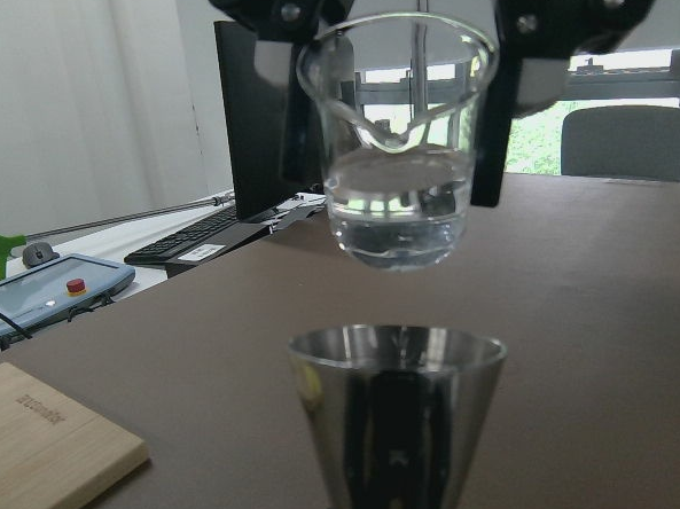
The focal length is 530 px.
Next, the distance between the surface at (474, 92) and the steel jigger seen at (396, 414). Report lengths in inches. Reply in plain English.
approx 3.1 inches

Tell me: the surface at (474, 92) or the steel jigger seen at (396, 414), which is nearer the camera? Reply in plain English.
Closer: the steel jigger seen at (396, 414)

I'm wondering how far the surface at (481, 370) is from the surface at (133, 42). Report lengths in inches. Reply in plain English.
Looks like 101.6 inches.

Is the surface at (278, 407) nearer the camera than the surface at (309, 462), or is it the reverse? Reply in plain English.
Closer: the surface at (309, 462)

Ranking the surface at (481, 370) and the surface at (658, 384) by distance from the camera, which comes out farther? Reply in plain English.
The surface at (658, 384).

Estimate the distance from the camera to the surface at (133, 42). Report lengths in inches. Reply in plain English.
Somewhere near 91.4 inches.

